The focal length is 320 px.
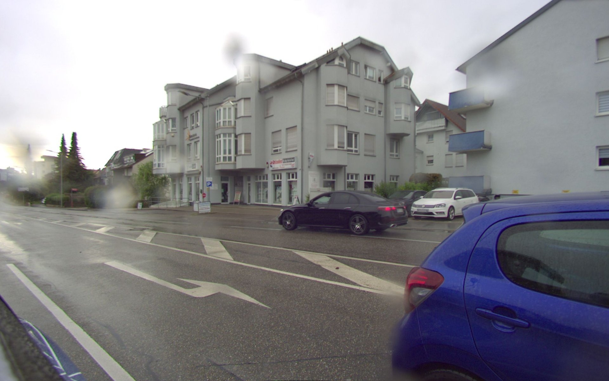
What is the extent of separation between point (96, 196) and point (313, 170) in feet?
101

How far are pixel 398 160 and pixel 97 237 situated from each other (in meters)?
23.9

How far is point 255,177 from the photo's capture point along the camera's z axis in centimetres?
2785

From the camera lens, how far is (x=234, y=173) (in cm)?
3016

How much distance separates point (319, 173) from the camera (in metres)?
22.8

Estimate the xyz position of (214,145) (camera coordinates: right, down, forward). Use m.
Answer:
(-7.78, -3.87, 28.87)

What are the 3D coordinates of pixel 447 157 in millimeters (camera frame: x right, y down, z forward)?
(17738, -3701, 37996)

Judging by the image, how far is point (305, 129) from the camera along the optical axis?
22.0 m

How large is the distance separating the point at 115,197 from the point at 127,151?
33.5 metres

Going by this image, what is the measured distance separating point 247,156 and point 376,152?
10818 millimetres

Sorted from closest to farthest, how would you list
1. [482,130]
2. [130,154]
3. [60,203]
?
1. [482,130]
2. [60,203]
3. [130,154]

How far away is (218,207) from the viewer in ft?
91.8

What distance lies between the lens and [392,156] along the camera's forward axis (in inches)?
1261

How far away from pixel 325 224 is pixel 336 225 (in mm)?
466

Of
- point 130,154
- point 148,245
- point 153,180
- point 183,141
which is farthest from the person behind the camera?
point 130,154

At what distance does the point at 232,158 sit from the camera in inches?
1069

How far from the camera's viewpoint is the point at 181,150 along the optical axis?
107ft

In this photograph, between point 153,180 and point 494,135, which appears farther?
point 153,180

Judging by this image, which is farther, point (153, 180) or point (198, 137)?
point (153, 180)

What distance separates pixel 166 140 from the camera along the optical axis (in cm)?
3413

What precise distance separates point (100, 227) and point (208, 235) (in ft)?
23.1

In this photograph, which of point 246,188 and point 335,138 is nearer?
point 335,138

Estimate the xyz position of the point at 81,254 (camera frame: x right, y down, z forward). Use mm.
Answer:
(-5565, 1607, 8058)
